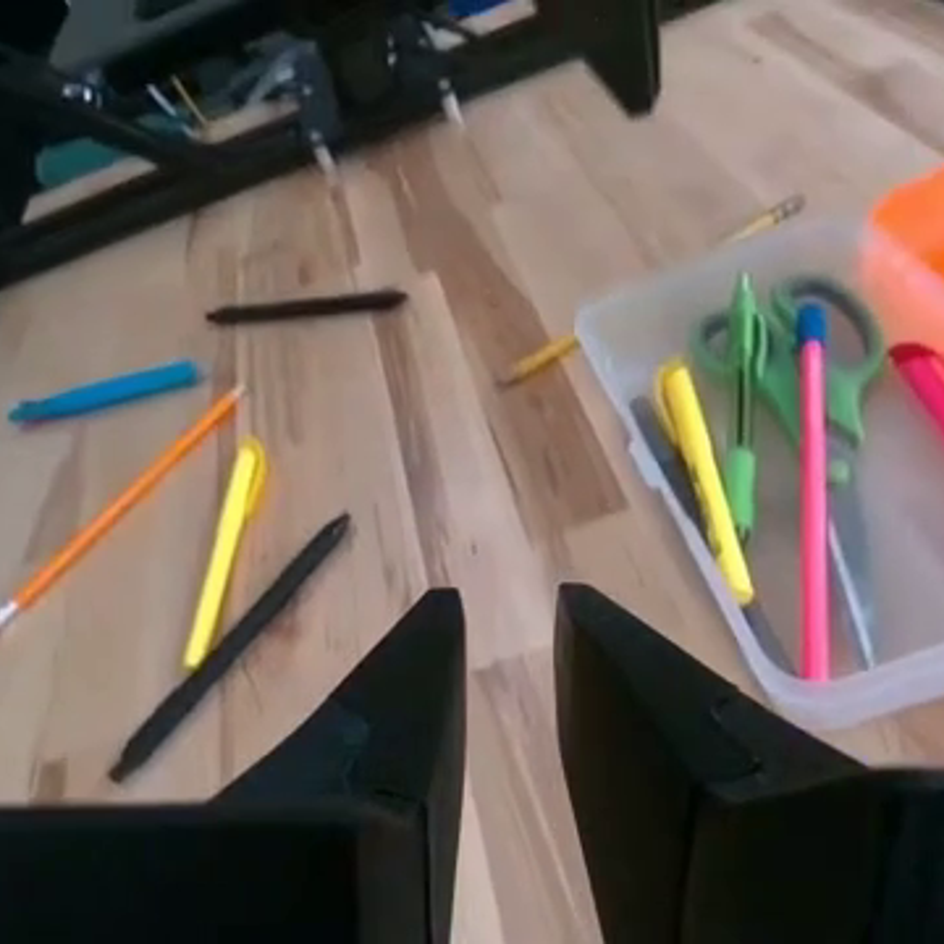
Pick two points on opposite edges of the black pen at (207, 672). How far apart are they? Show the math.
True size ≈ 14.4 cm
Edges: (111, 778), (350, 517)
Apparent size = sqrt((350 - 111)^2 + (778 - 517)^2) = 354 px
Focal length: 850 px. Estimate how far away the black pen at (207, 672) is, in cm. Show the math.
Depth = focal length * true size / apparent size = 850 * 14.4 / 354 = 34.6 cm
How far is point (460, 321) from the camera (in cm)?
47.1
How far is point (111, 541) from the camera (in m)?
0.436
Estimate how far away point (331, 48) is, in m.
0.645
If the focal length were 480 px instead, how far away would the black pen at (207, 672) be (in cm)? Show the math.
Depth = focal length * true size / apparent size = 480 * 14.4 / 354 = 19.5 cm
